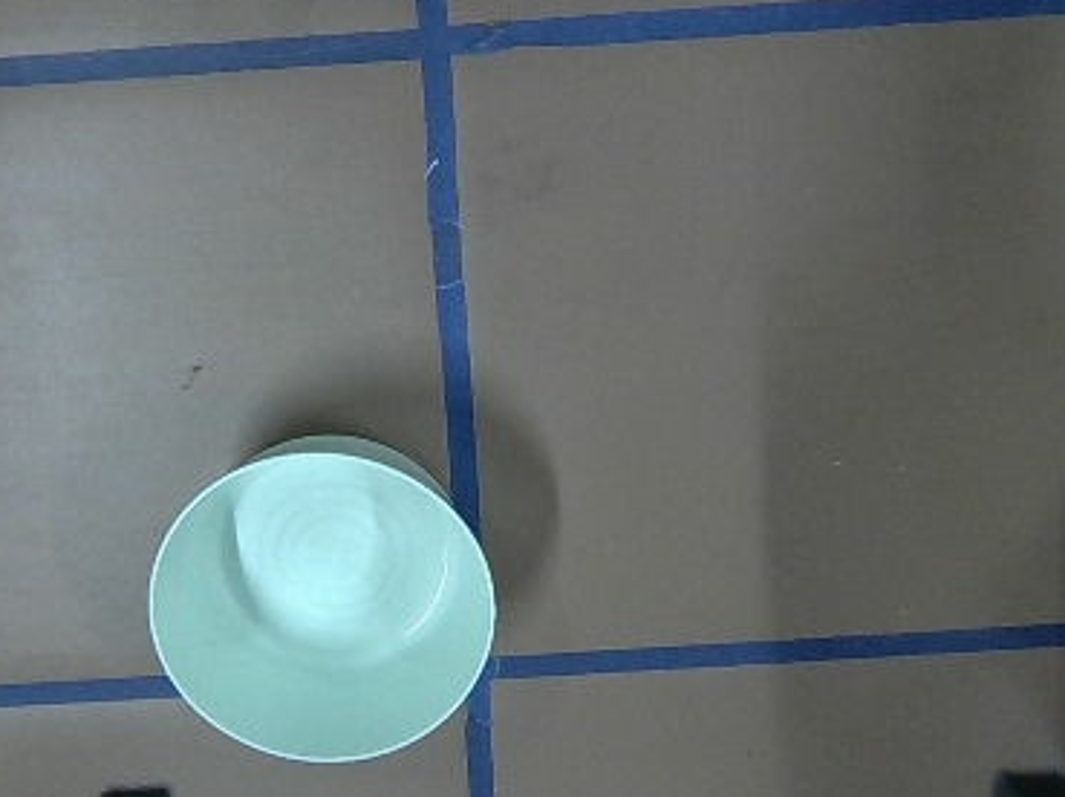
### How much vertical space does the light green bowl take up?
40 mm

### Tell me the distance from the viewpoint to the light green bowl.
505 mm

